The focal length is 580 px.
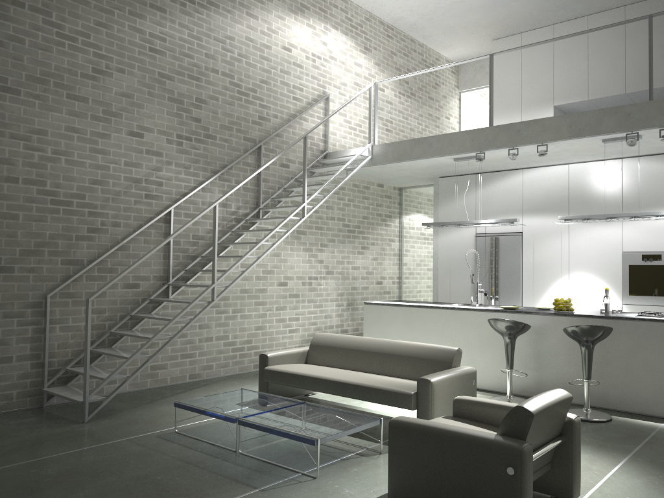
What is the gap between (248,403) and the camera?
4.98 metres

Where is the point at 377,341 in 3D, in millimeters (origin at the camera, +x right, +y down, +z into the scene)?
(466, 955, 5941)

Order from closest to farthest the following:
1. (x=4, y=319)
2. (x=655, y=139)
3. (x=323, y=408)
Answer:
1. (x=323, y=408)
2. (x=4, y=319)
3. (x=655, y=139)

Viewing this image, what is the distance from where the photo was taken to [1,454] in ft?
14.1

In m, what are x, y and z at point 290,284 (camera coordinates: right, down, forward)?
(-0.61, 0.53, 8.57)

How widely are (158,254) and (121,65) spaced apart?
7.20ft

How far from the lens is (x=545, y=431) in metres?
3.29

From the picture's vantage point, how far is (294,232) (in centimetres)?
864

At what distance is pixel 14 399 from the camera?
5.61m

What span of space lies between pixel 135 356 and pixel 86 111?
2.71 meters

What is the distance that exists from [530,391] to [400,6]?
22.4 ft

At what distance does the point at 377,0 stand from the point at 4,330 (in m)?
7.62

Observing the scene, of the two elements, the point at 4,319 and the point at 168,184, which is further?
the point at 168,184

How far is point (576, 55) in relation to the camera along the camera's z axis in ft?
33.7

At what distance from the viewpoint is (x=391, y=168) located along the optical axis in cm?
883

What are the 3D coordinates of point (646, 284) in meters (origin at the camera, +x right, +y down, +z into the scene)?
(4.10, 0.47, 7.51)

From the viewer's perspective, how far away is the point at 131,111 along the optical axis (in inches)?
260

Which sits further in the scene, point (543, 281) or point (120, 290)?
point (543, 281)

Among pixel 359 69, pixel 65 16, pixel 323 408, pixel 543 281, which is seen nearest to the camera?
pixel 323 408

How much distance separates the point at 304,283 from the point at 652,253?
4800 millimetres

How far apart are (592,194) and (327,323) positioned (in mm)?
4346

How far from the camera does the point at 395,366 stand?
566 centimetres

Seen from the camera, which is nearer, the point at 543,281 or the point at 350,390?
the point at 350,390
